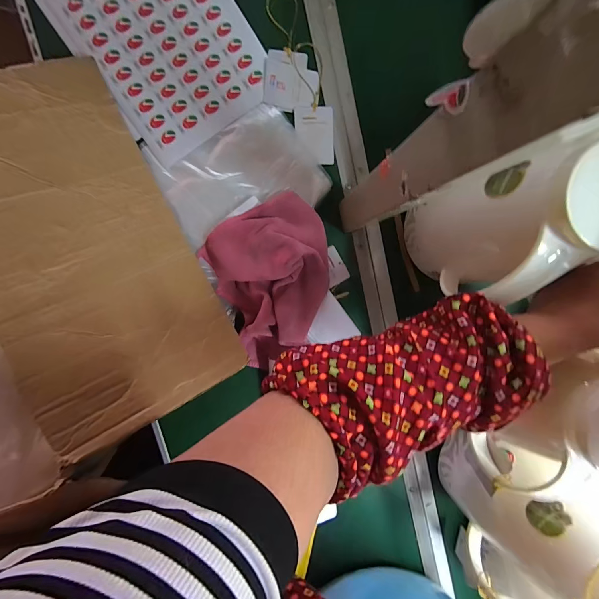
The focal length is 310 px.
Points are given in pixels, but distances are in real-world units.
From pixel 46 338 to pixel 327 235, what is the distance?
347 millimetres

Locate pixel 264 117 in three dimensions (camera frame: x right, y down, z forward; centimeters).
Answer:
(-4.6, -23.6, 39.6)

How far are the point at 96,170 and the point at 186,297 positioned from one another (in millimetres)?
186

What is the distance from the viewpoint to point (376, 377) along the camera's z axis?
230mm

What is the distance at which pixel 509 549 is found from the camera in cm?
36.9

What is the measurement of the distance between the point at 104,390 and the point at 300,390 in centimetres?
24.7

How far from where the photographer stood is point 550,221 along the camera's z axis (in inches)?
9.61

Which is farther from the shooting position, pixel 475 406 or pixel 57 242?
pixel 57 242

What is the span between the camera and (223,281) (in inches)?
16.05

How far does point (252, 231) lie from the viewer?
393mm

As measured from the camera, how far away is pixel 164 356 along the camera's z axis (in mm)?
366

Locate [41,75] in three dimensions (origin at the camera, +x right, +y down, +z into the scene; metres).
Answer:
(-0.301, -0.261, 0.357)

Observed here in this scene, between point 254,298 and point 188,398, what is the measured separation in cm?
14.5

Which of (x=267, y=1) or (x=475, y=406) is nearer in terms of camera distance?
(x=475, y=406)

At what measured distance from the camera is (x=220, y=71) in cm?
39.3

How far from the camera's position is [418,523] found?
49.5 cm

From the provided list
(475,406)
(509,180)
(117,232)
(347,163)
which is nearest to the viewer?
(475,406)

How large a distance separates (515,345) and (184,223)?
38.6 centimetres

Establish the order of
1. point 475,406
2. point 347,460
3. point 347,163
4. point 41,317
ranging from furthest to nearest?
point 347,163, point 41,317, point 475,406, point 347,460

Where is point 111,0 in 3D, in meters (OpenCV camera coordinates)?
(-0.232, -0.368, 0.376)

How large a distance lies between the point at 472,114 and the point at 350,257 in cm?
29.9

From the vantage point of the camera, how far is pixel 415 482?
0.486 meters

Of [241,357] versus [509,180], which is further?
[241,357]
